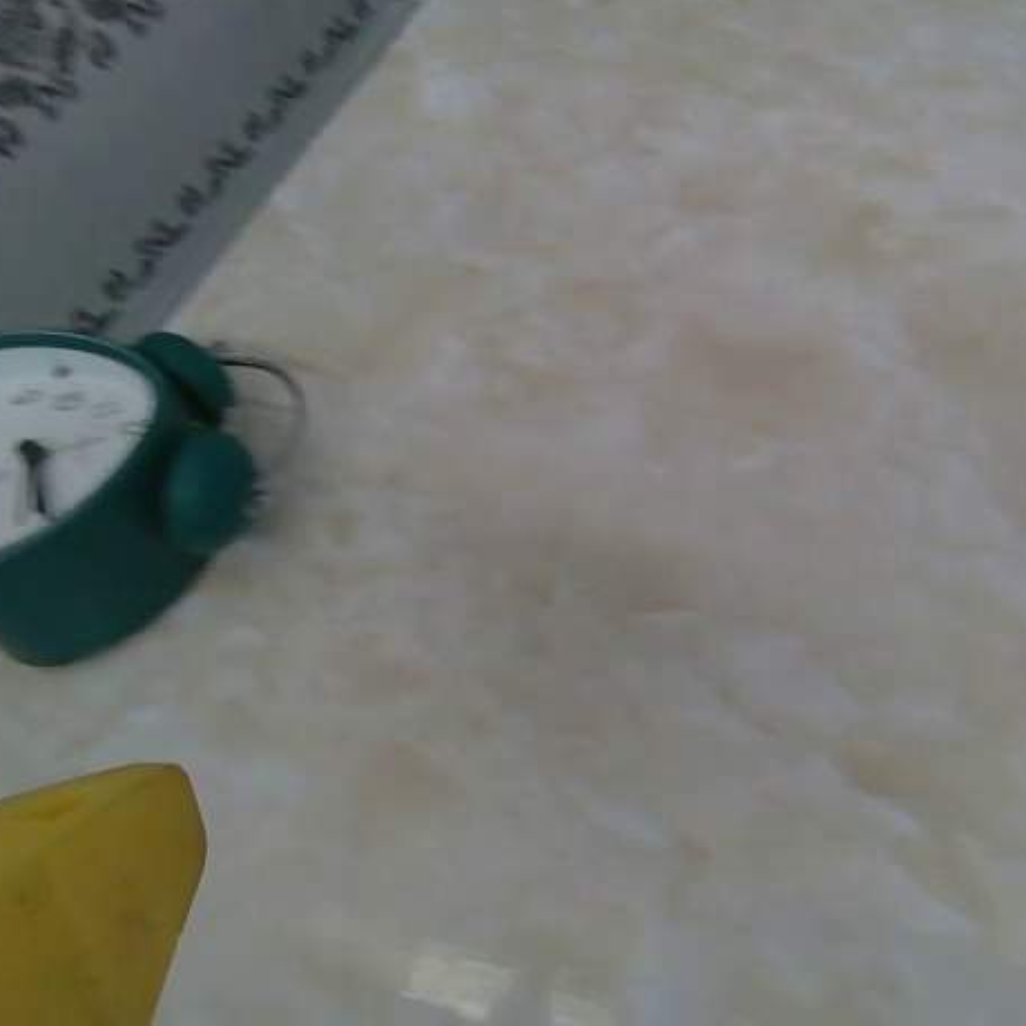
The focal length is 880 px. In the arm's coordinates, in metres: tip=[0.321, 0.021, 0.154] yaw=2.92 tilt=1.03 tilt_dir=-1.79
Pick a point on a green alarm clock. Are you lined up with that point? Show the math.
Green alarm clock: at (72, 491)
Going straight down, the gripper lands at: (640, 959)
Gap right in the image ≈ -0.153 m
Gap up in the image ≈ 0.106 m
Image right, in the arm's axes = (cos(yaw), sin(yaw)) = (cos(2.92), sin(2.92)) = (-0.976, 0.220)
Image up, in the arm's axes = (-sin(yaw), cos(yaw)) = (-0.220, -0.976)
Move = gap right × image right + gap up × image up = -0.153 × (-0.976, 0.220) + 0.106 × (-0.220, -0.976) = (0.126, -0.137) m
Goal = tip + move = (0.321, 0.021) + (0.126, -0.137) = (0.447, -0.116) m
Distance to move = √(0.126² + (-0.137)²) = 0.186 m
Lined up (within 0.02 m)? 0.186 ≥ 0.02, so no
